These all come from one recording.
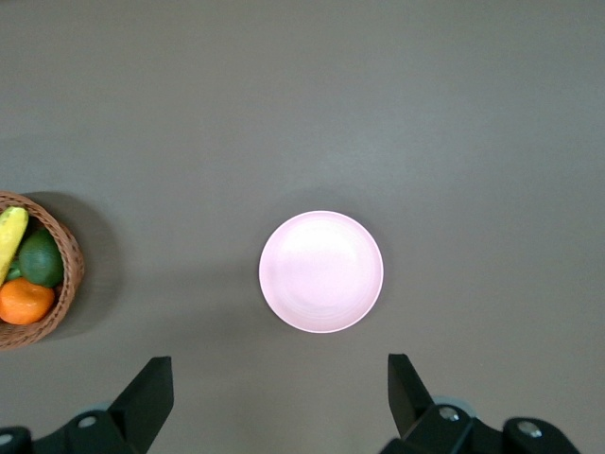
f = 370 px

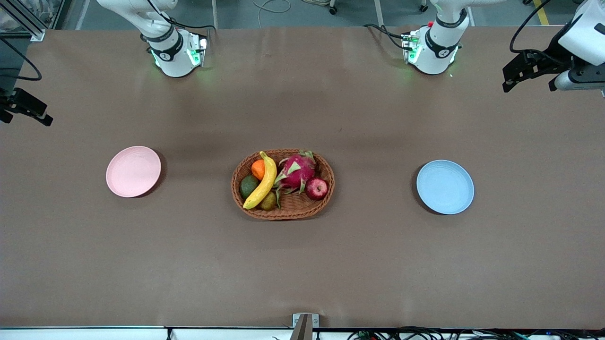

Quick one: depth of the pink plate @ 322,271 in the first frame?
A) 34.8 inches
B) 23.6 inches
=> B
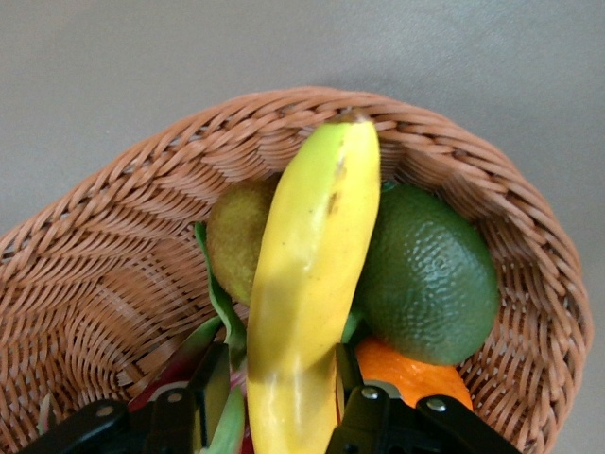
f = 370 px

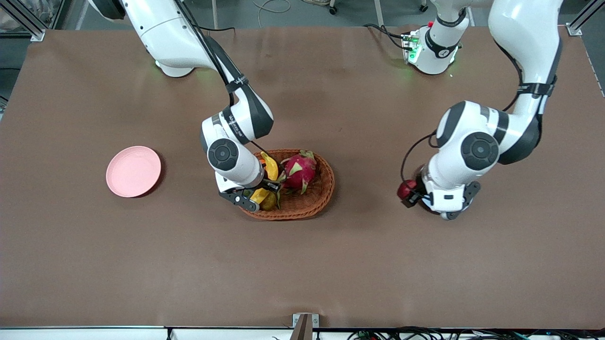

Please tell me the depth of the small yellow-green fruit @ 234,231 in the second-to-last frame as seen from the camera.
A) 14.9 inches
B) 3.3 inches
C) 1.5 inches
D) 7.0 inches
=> D
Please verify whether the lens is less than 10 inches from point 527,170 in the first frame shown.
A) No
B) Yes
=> A
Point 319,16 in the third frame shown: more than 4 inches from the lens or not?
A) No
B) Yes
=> B
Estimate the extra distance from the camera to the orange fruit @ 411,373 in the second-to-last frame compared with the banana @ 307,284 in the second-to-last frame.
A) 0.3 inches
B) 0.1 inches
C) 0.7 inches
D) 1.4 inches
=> D
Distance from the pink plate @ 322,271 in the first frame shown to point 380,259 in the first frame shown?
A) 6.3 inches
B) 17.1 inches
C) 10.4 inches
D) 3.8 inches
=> D
